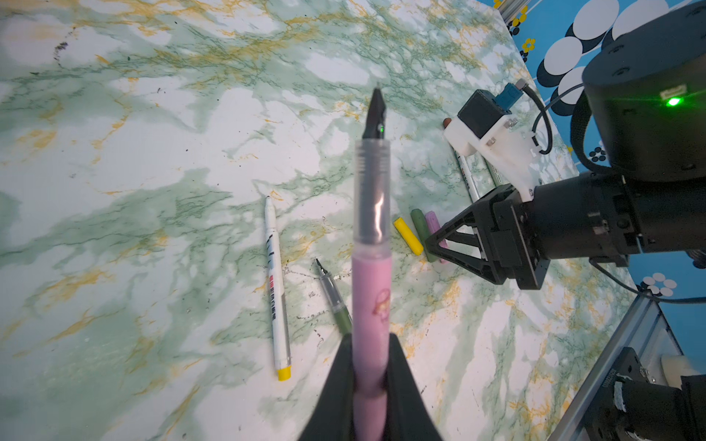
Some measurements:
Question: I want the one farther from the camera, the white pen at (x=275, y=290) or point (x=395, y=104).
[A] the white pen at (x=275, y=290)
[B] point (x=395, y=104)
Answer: B

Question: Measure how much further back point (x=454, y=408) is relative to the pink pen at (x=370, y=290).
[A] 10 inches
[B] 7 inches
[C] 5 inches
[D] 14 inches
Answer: B

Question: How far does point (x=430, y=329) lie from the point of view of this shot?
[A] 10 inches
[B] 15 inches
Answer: A

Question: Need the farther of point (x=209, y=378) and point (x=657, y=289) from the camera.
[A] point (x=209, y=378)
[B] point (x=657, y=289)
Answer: B

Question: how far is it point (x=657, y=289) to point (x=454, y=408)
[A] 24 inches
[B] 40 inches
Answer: A

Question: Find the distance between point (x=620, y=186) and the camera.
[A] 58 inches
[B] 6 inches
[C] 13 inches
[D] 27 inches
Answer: B

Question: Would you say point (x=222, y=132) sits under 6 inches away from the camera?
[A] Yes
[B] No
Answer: B

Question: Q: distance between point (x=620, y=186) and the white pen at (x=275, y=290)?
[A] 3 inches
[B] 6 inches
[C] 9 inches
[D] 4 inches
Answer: C

